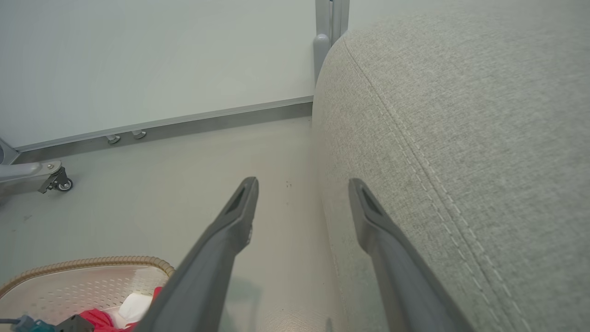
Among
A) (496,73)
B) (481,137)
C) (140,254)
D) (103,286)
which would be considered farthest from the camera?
(140,254)

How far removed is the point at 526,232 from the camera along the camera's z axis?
0.294 feet

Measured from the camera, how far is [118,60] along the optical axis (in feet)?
1.615

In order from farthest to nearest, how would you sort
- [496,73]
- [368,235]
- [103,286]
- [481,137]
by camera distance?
[103,286]
[496,73]
[481,137]
[368,235]

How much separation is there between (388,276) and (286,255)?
36.9 centimetres

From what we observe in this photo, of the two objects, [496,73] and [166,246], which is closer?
[496,73]

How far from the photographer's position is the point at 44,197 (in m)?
0.569

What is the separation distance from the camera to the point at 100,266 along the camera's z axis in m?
0.289

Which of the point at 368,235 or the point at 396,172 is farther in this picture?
the point at 396,172

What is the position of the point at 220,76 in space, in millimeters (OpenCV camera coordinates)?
(-182, -221, 555)

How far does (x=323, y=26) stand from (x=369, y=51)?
1.150 ft

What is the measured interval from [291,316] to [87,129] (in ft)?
2.324

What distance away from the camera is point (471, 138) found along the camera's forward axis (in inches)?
4.80

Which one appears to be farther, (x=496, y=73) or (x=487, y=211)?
(x=496, y=73)

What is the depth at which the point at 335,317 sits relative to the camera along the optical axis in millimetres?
336

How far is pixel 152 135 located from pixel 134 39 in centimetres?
30.7

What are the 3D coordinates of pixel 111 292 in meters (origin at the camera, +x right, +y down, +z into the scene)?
(-0.265, 0.182, 0.313)

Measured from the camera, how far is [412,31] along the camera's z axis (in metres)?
0.207

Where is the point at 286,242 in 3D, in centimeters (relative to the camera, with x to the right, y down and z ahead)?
(-1.5, 14.4, 42.6)

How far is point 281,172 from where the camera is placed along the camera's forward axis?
544 mm

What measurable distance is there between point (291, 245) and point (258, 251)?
0.063 metres

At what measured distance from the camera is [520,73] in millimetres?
136

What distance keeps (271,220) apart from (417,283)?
1.362 feet
